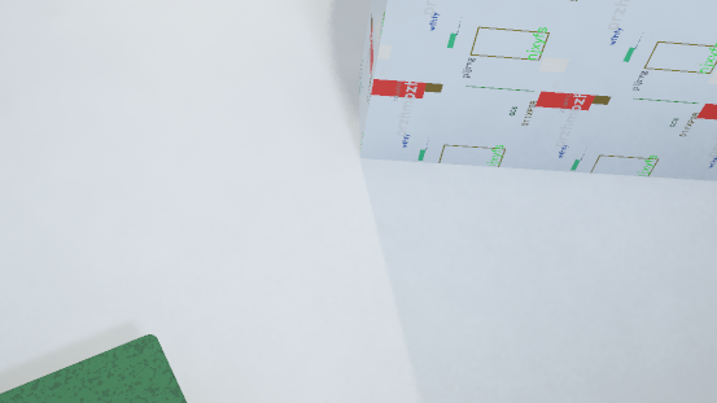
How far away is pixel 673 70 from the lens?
0.419 meters

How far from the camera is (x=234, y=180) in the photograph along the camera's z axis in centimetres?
45.4

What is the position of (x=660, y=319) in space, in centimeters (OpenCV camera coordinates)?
(14.2, 5.6, 43.4)

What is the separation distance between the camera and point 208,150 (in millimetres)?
463

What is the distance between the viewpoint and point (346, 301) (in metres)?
0.421

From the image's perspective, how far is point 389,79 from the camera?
0.423m

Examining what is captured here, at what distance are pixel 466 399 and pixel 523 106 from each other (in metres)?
0.140

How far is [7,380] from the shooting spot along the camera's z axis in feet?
1.255

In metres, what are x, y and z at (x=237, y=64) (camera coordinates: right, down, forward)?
(-0.065, -0.074, 0.499)

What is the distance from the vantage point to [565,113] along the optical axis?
0.442 meters

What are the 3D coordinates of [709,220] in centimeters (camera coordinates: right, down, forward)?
(18.0, 1.0, 47.2)

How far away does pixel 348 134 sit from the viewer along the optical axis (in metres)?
0.479

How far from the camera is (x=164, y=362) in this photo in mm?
357
